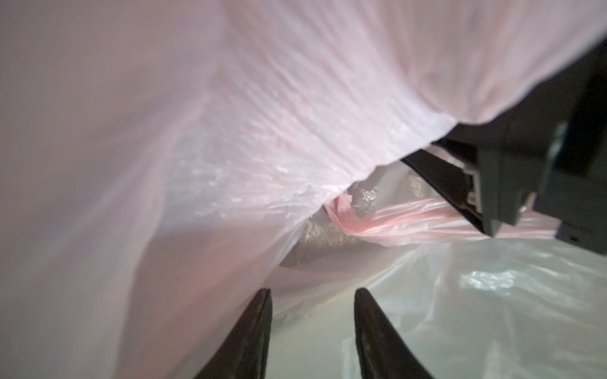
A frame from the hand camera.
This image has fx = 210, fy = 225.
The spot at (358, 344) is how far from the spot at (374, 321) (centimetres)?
roughly 2.6 centimetres
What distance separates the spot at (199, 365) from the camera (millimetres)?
roughly 118 millimetres
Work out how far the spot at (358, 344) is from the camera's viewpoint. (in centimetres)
roughly 9.0 centimetres
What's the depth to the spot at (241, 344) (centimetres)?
roughly 6.4 centimetres
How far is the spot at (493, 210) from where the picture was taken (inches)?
roughly 3.3 inches
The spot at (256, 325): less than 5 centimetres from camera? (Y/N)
N
